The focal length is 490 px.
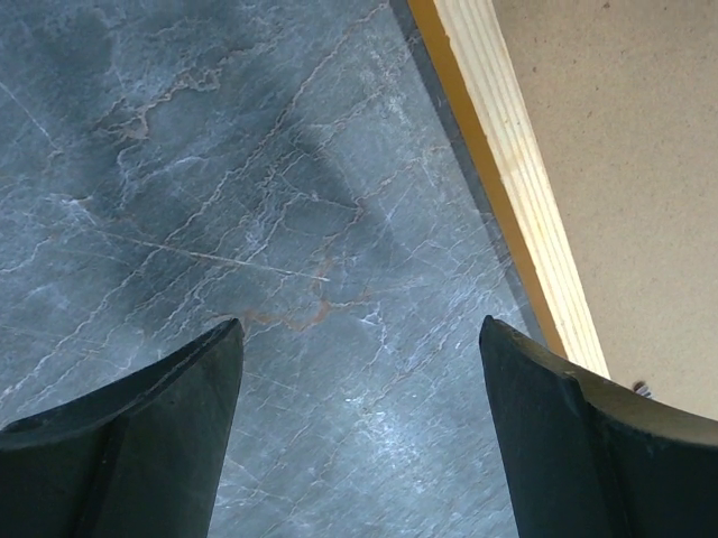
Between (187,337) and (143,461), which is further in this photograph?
(187,337)

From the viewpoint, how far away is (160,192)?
14.2 centimetres

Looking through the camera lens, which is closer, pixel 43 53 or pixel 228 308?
pixel 43 53

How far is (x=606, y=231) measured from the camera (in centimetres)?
18.1

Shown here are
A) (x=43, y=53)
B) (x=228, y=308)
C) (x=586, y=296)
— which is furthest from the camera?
(x=586, y=296)

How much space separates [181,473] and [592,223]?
15.7 cm

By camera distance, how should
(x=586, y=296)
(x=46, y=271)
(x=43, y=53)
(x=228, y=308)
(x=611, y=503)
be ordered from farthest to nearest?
(x=586, y=296) → (x=228, y=308) → (x=46, y=271) → (x=43, y=53) → (x=611, y=503)

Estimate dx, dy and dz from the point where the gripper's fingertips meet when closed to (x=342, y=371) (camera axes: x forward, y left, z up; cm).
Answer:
(4.1, 0.7, -2.1)

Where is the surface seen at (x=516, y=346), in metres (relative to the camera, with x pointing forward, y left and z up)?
(0.117, -0.038, -0.019)

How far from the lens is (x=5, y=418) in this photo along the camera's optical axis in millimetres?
161

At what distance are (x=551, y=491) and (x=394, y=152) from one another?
10.5 cm

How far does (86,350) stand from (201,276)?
44 millimetres

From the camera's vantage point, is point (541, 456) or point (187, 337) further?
point (187, 337)

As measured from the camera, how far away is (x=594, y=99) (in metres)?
0.154

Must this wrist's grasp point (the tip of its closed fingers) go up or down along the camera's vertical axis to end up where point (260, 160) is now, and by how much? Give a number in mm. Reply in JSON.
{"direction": "up", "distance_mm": 51}

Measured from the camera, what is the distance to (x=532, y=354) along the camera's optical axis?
11.0 centimetres

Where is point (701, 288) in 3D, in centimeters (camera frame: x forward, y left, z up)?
(21.2, -15.3, -0.9)

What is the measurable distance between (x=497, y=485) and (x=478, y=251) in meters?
0.145

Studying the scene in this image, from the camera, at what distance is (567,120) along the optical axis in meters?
0.155

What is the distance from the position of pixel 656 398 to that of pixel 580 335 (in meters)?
0.088

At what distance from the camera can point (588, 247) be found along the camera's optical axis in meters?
0.183

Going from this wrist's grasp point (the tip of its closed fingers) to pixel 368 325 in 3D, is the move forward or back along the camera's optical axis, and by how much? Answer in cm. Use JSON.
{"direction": "forward", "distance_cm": 3.5}

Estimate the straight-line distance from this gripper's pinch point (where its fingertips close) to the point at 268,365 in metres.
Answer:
0.049

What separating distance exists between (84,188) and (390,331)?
113 mm

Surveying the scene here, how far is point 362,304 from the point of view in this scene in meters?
0.179

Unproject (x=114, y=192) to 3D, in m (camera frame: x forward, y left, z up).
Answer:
(0.138, 0.069, 0.022)

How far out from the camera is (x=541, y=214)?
0.158 metres
